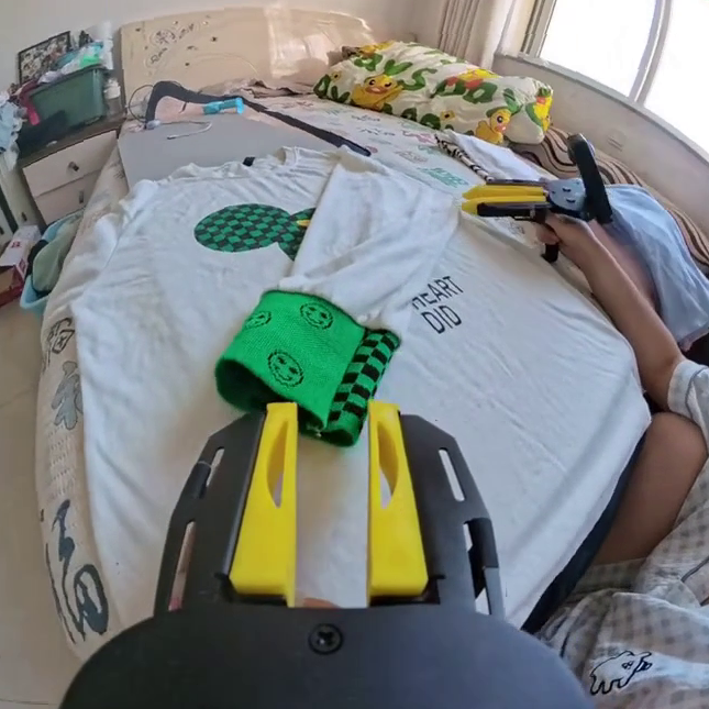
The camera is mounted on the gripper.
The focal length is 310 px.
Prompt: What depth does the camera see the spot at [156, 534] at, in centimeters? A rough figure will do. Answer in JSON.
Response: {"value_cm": 15}

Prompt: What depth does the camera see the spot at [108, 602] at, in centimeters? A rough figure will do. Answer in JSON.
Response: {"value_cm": 11}

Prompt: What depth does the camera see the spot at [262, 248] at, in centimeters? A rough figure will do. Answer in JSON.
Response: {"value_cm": 35}

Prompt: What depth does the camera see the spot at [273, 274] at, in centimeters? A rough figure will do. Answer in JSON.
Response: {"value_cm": 32}

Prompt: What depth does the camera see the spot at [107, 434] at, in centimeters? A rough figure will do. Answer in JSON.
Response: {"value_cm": 18}

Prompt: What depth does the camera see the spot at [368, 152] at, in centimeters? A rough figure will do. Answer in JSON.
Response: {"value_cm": 73}

